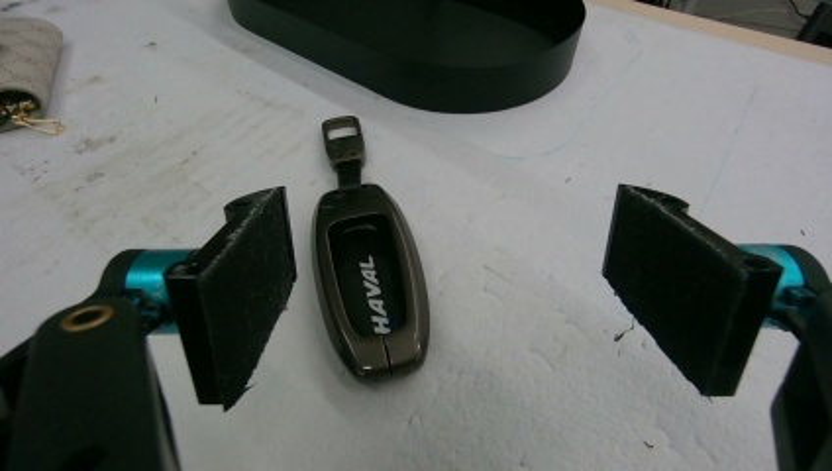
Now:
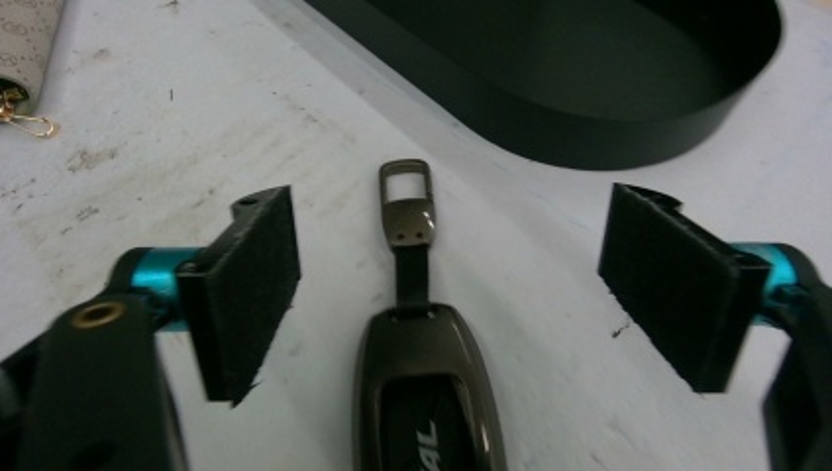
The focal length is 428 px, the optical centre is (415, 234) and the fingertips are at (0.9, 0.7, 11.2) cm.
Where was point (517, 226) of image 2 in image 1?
[425, 149]
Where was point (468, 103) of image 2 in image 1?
[383, 78]
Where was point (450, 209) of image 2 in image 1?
[375, 144]
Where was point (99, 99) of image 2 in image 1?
[96, 107]
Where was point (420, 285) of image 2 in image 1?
[355, 177]
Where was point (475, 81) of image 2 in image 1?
[384, 58]
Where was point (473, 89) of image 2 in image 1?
[384, 64]
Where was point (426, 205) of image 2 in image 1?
[357, 138]
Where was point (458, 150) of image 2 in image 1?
[379, 111]
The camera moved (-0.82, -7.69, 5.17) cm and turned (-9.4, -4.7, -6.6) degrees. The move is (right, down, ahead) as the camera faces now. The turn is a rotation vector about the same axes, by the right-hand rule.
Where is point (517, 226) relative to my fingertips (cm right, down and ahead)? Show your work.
Same point in image 1: (425, 149)
Lens distortion: small
With the camera's turn undone = (425, 149) rotated by (9.4, 4.7, 6.6) degrees = (476, 76)
Shift in y = 76 − 226 = -150 px
Pixels from centre = 76 − 234 = -158 px
Depth = (focal length × move down − pixels from centre × move ahead) / shift = (428 × (-7.69) − (-158) × 5.17) / (-150) = (-3291.32 − (-816.86)) / (-150) = -2474.46 / (-150) = 16.5 cm
Right of the camera = (x − centre x) × depth / focal length = (517 − 415) × 16.5 / 428 = 3.9 cm
Down from the camera = (y − centre y) × depth / focal length = (226 − 234) × 16.5 / 428 = -0.3 cm
Offset = (right, down, depth) − fingertips = (3.9, -0.3, 16.5) − (0.9, 0.7, 11.2) = (3.0, -1.0, 5.3) cm
Between the fingers? no
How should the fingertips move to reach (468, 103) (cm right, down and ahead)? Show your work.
Same point in image 1: (383, 78)
Lens distortion: small
With the camera's turn undone = (383, 78) rotated by (9.4, 4.7, 6.6) degrees = (441, -8)
Shift in y = -8 − 103 = -111 px
Pixels from centre = -8 − 234 = -242 px
Depth = (focal length × move down − pixels from centre × move ahead) / shift = (428 × (-7.69) − (-242) × 5.17) / (-111) = (-3291.32 − (-1251.14)) / (-111) = -2040.18 / (-111) = 18.4 cm
Right of the camera = (x − centre x) × depth / focal length = (468 − 415) × 18.4 / 428 = 2.3 cm
Down from the camera = (y − centre y) × depth / focal length = (103 − 234) × 18.4 / 428 = -5.6 cm
Offset = (right, down, depth) − fingertips = (2.3, -5.6, 18.4) − (0.9, 0.7, 11.2) = (1.4, -6.3, 7.2) cm
Between the fingers? no
